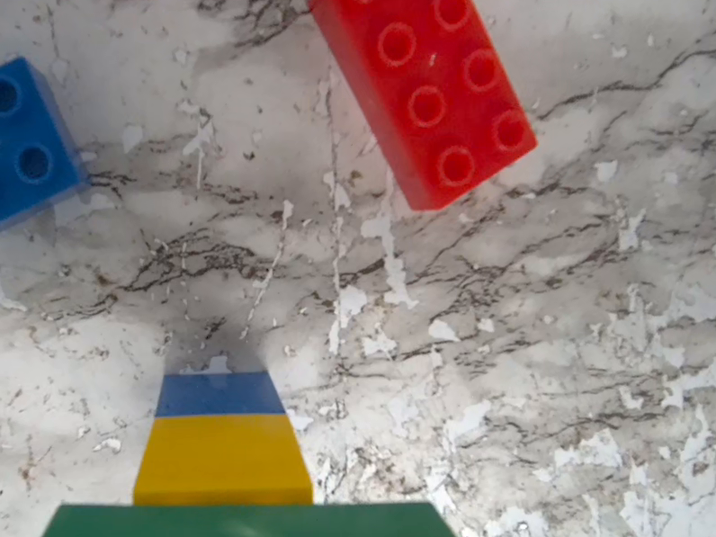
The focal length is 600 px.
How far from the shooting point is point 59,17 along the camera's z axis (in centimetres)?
15.5

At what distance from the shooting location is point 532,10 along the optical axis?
192 millimetres

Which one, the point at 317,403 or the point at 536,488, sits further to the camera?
the point at 536,488

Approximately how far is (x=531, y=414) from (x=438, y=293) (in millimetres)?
48

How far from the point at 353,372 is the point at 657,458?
105mm

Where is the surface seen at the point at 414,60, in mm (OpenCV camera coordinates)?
(12, -48, 160)

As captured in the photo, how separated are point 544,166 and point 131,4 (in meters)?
0.128

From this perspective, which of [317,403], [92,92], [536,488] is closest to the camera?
[92,92]

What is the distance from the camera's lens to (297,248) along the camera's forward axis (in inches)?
7.05

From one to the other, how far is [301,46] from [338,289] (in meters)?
0.066

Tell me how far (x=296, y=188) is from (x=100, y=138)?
57 millimetres

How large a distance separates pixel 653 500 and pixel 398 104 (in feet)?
0.493

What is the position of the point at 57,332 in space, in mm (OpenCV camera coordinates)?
(-87, 17, 161)

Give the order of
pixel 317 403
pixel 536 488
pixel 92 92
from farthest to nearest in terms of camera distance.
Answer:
pixel 536 488
pixel 317 403
pixel 92 92

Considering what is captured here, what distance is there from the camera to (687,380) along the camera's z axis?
0.218 m

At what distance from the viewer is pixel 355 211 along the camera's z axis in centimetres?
18.3

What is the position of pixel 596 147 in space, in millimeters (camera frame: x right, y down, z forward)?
(68, -33, 202)

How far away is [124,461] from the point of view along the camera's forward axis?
6.68 inches

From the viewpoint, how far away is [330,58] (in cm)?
17.7

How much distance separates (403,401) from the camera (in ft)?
0.631

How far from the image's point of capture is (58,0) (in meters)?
0.155

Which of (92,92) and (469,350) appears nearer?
(92,92)

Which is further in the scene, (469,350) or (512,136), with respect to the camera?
(469,350)
